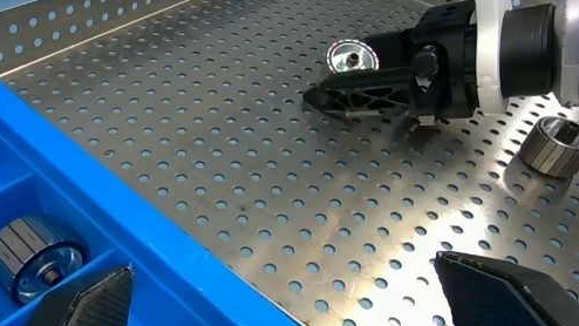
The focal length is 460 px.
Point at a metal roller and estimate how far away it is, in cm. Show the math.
Position in the image: (559, 145)
Endpoints: (541, 173), (575, 122)
Apparent size = √((575 − 541)² + (173 − 122)²) = 61 px
Actual size ≈ 3.9 cm
Distance = focal length × actual size / apparent size = 460 × 3.9 / 61 = 29.4 cm
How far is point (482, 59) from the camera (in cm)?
26.6
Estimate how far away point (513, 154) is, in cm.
31.8
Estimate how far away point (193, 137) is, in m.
0.30
